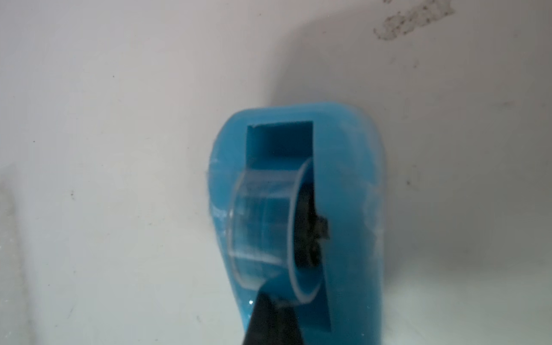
Depth reading at the spot at (206, 137)?
14.4 centimetres

Distance from the blue tape dispenser near (358, 198) to the spot at (43, 164)?
21.3 centimetres

What's the distance to the blue tape dispenser near (358, 198) from the camera position?
7.9 centimetres

The spot at (488, 220) vs the spot at (43, 164), which is nearer the lens?
the spot at (488, 220)

How far away from the viewer does the spot at (416, 84) sit?
10.8 centimetres

